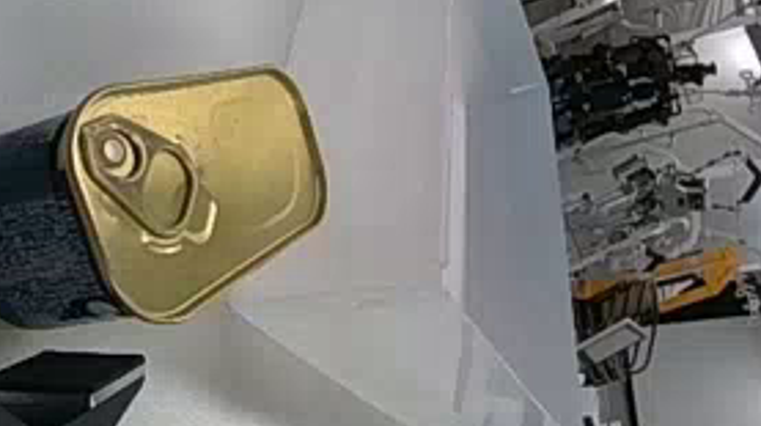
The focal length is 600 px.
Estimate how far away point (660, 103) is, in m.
2.930
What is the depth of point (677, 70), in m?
2.780
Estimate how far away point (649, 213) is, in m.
4.009
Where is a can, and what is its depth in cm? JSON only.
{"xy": [116, 207], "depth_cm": 12.8}
